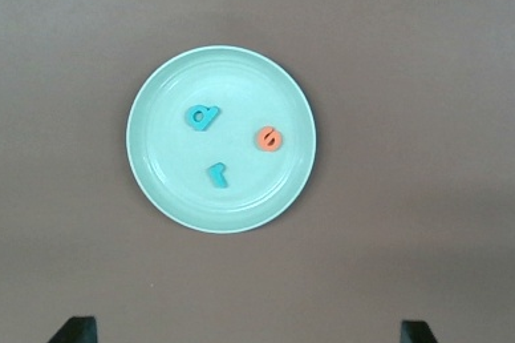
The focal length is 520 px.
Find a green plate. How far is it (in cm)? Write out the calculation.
Position in the image: (165, 182)
Opposite edges: (126, 139), (316, 139)
Size in pixels = 316 − 126 = 190 px
Real size ≈ 19.9 cm
Distance = focal length × real size / size in pixels = 520 × 19.9 / 190 = 54.5 cm
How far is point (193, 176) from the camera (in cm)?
56.2
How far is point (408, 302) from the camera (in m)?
0.589
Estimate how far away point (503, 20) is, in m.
0.546
